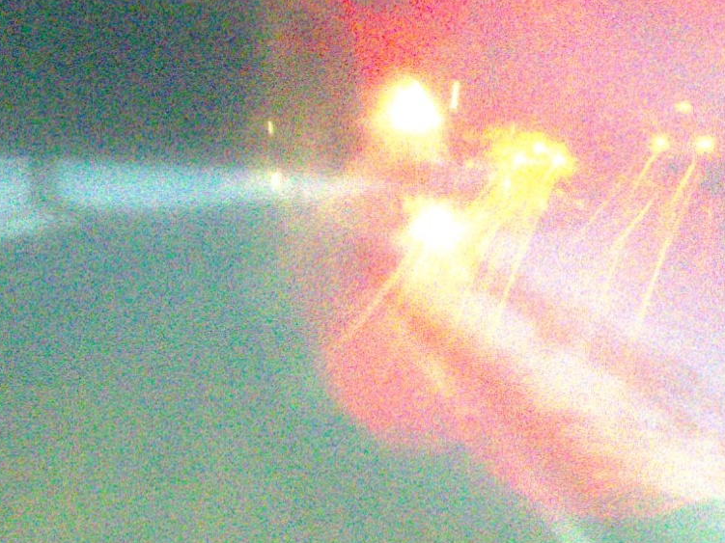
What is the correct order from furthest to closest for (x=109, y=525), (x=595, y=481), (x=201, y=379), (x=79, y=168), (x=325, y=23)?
(x=79, y=168) → (x=325, y=23) → (x=201, y=379) → (x=595, y=481) → (x=109, y=525)

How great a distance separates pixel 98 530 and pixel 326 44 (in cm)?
4405

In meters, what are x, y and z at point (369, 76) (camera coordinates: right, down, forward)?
(0.11, -3.32, 56.72)

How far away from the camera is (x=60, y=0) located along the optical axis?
7648 cm

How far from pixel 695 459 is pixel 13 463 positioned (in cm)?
325

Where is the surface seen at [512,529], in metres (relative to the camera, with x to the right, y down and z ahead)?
(0.58, 1.00, 12.93)

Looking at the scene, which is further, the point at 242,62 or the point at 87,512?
the point at 242,62

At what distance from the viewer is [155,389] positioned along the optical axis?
19129mm

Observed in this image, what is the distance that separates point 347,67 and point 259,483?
42574mm

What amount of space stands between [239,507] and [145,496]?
444mm

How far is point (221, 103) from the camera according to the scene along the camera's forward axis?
56.8 meters

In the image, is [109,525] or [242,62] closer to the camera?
[109,525]

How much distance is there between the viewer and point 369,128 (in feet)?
186

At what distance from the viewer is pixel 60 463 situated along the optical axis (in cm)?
1533

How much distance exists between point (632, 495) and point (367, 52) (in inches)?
1669

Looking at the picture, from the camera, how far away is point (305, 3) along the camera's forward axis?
56.6 metres

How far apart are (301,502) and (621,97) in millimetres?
43418

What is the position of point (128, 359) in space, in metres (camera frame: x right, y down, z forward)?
(-1.59, 0.59, 22.48)

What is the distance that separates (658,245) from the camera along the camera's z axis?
56546 millimetres

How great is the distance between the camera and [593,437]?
17.2m

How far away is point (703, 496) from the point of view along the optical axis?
14595mm

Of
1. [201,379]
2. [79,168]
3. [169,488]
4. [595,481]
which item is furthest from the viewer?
[79,168]

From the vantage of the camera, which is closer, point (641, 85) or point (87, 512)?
point (87, 512)
